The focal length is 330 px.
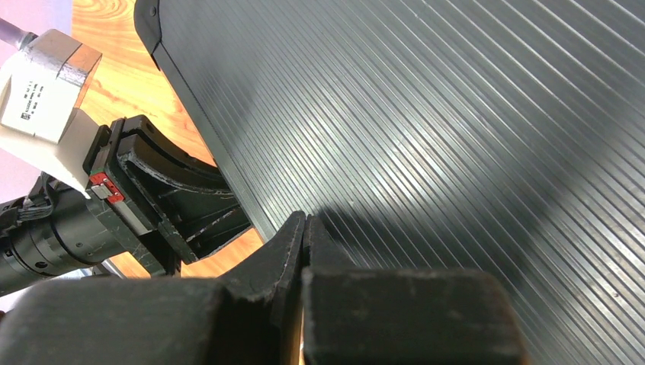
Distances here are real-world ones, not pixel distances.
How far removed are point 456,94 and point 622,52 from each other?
43 millimetres

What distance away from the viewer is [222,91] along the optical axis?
0.589 ft

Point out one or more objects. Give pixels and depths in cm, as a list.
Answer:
- ribbed lid [457,113]: 11.3 cm

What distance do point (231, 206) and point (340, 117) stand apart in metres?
0.126

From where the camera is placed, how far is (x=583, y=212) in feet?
0.314

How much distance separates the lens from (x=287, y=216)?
16.1cm

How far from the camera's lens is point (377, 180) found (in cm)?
13.2

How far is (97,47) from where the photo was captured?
1.545ft

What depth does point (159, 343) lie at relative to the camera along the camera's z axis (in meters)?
0.030

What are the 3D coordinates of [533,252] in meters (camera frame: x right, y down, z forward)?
(0.066, 0.022, 0.103)

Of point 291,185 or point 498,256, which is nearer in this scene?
point 498,256

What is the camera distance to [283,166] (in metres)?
0.159

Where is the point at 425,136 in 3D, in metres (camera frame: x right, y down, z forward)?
(0.038, -0.017, 0.119)

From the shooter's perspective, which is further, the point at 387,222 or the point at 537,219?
the point at 387,222

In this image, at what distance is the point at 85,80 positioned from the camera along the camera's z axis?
0.486 ft

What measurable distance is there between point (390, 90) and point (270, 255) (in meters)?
0.077

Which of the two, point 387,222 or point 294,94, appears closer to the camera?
point 387,222

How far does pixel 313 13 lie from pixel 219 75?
67mm
